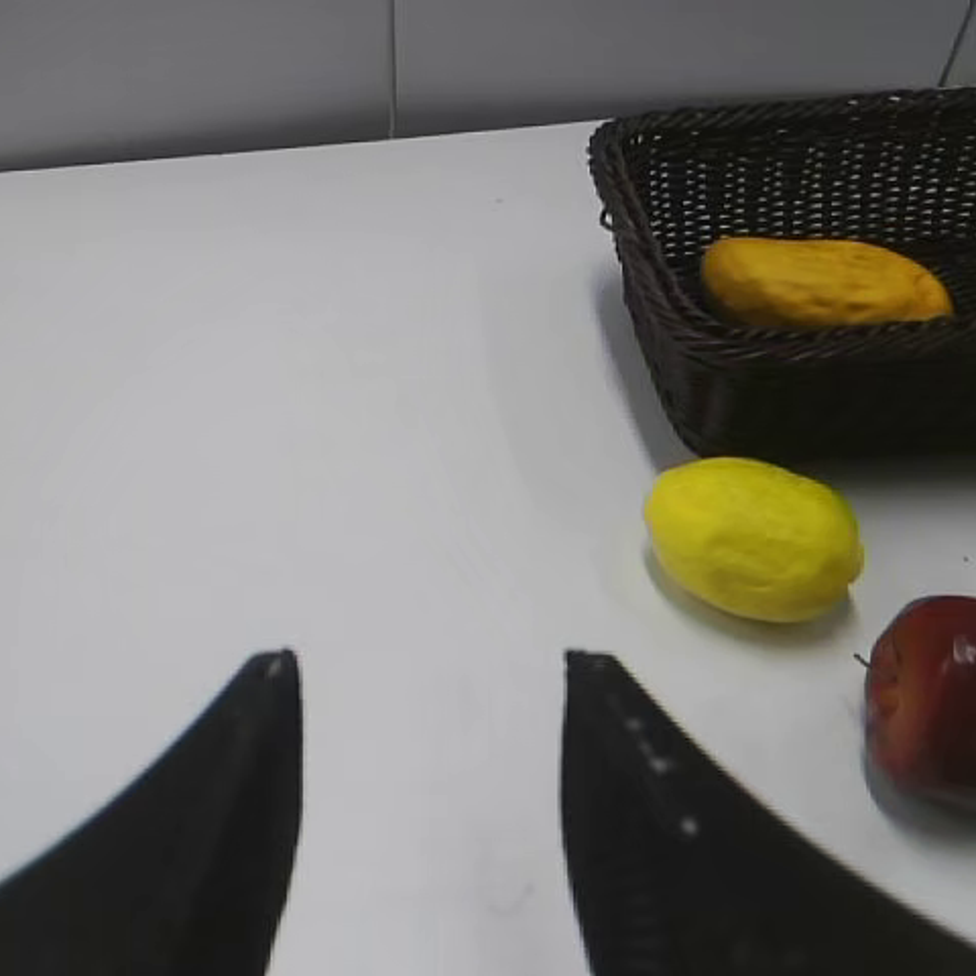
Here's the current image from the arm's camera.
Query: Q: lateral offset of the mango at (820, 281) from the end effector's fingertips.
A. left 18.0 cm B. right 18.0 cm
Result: B.
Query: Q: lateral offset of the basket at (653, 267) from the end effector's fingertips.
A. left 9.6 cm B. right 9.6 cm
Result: B.
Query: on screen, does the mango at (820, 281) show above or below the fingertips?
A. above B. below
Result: A.
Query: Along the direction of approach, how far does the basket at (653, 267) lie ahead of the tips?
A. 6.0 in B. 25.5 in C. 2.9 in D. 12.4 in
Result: D.
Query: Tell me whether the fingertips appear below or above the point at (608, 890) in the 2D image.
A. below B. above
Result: B.
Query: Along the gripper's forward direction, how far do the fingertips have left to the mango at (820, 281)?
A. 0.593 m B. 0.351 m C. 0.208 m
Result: B.
